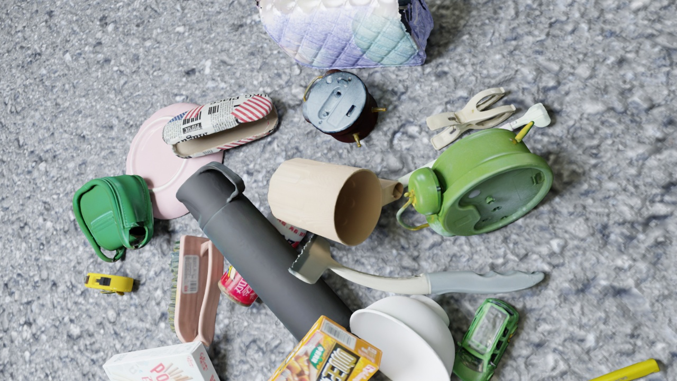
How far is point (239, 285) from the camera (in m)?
0.60
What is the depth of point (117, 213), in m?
0.69
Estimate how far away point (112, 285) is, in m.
0.72
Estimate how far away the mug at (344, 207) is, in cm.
55.9
